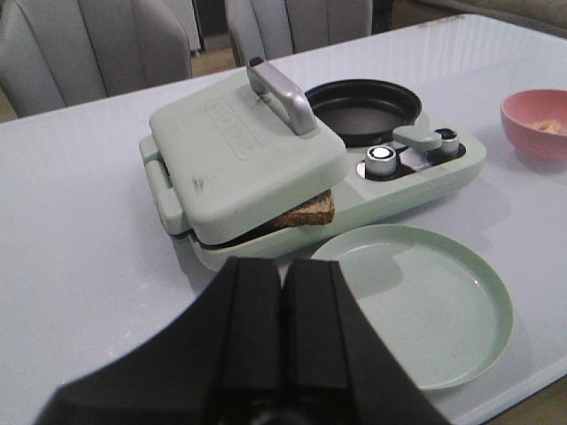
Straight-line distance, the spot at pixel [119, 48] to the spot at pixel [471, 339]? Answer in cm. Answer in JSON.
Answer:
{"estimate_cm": 119.1}
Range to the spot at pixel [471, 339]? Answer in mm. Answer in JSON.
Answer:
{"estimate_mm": 368}
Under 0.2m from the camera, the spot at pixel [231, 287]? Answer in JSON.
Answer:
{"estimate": true}
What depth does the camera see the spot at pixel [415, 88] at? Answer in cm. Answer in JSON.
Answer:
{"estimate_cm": 79.0}
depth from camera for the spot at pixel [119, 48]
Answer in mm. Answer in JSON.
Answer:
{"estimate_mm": 1233}
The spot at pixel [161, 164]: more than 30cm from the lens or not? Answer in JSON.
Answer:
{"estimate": true}
